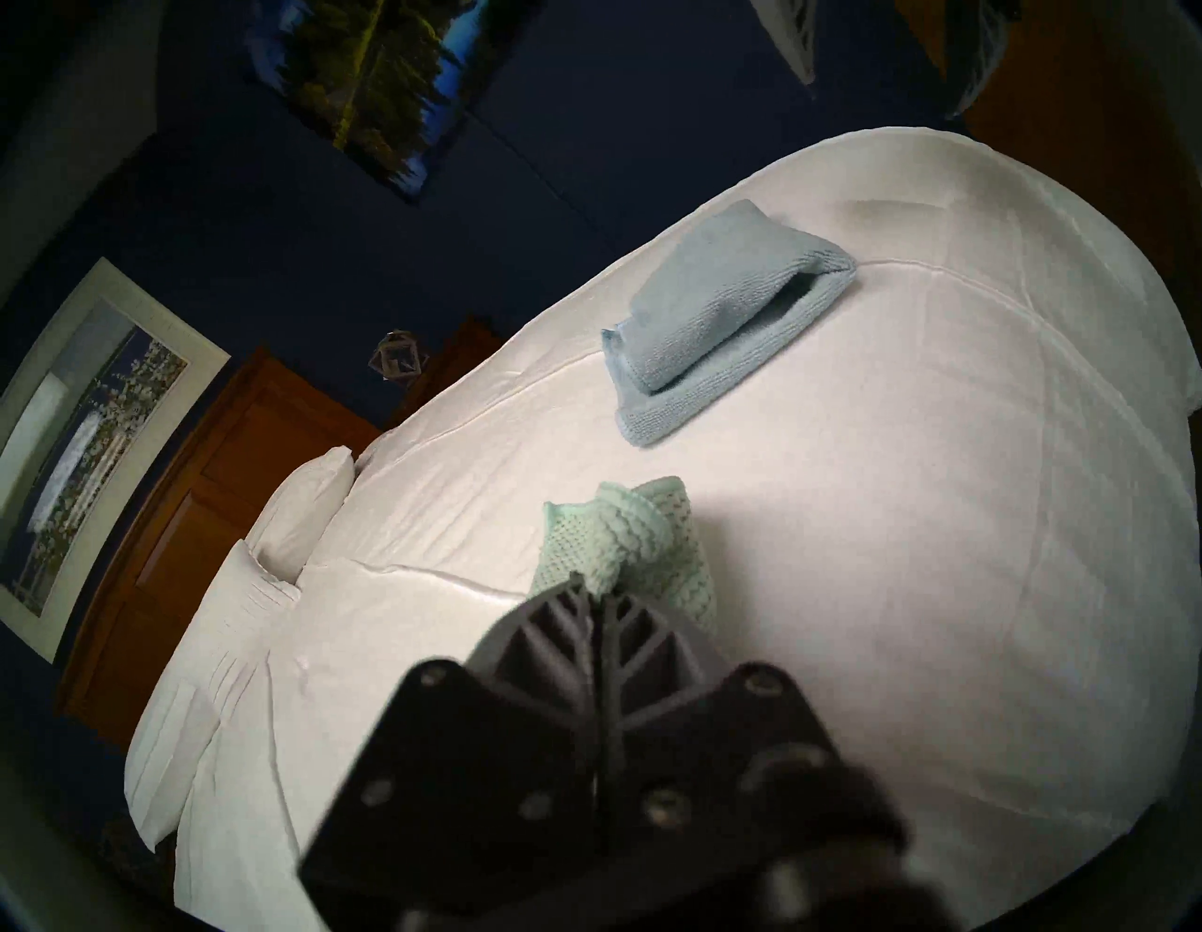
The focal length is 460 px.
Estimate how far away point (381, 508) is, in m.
0.696
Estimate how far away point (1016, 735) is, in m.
0.111
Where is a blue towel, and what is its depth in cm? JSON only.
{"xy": [744, 283], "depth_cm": 21.8}
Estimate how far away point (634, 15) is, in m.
0.797
